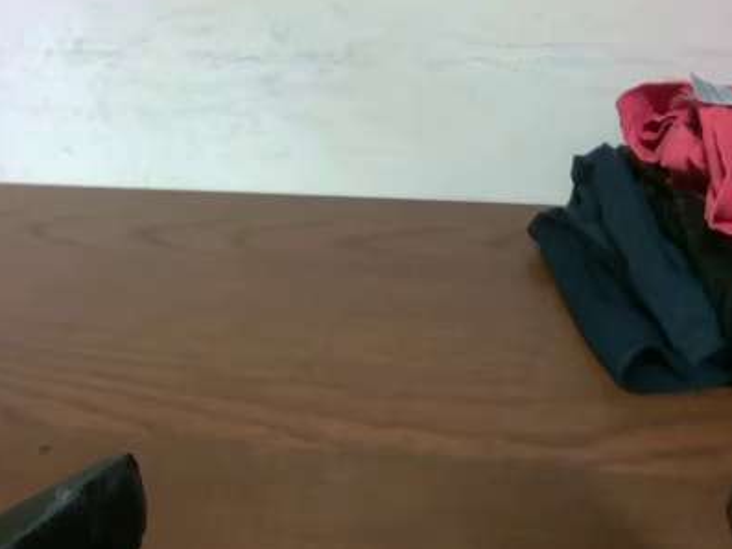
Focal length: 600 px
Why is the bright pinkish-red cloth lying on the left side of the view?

It isn't on the left; the pinkish-red cloth is on the right side.

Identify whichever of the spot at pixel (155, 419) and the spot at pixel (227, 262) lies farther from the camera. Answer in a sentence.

The spot at pixel (227, 262) lies farther out.

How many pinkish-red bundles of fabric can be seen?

There is one pinkish-red bundle of fabric.

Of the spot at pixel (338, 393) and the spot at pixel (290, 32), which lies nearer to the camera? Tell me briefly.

Looks like the spot at pixel (338, 393).

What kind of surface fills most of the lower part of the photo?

A brown wood-grain surface

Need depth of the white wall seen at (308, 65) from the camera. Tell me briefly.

57.4 cm or so.

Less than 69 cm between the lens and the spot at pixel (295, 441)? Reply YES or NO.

YES

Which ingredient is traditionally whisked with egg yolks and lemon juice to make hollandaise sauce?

Melted butter

